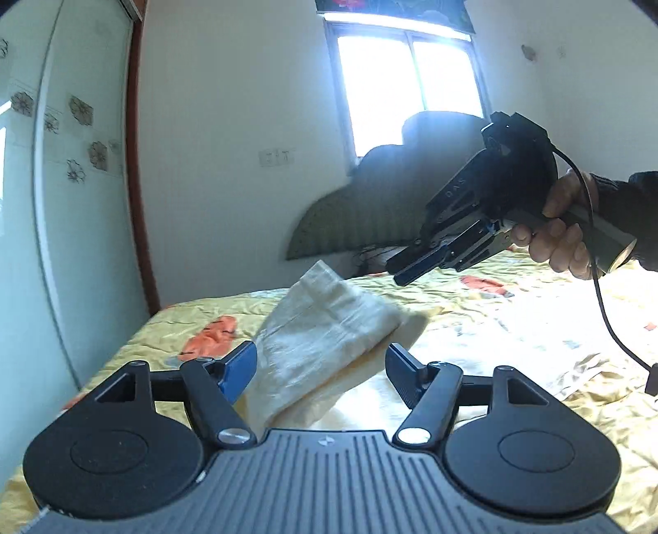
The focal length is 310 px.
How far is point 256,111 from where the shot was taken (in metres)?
1.44

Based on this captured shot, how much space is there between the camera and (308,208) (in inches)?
61.98

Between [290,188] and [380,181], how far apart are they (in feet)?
1.58

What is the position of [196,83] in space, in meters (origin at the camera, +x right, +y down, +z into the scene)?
(-0.704, -1.062, 1.336)

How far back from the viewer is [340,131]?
153.4cm

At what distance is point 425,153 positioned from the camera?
1.61 metres

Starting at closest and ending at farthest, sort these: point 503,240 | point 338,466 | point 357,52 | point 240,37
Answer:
point 338,466 → point 503,240 → point 240,37 → point 357,52

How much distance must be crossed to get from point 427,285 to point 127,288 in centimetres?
128.6

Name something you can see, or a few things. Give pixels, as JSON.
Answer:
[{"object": "bright window", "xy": [411, 90]}]

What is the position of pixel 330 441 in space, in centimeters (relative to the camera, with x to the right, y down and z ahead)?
(0.1, 3.6, 6.0)

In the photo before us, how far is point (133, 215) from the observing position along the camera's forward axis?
135.2 centimetres

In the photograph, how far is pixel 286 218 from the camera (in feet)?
5.13

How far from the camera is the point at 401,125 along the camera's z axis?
5.203ft

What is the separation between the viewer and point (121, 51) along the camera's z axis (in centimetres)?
106.8

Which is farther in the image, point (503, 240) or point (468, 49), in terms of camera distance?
point (468, 49)

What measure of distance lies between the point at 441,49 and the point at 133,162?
6.876ft

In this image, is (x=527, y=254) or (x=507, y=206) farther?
(x=527, y=254)

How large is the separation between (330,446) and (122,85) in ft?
6.18
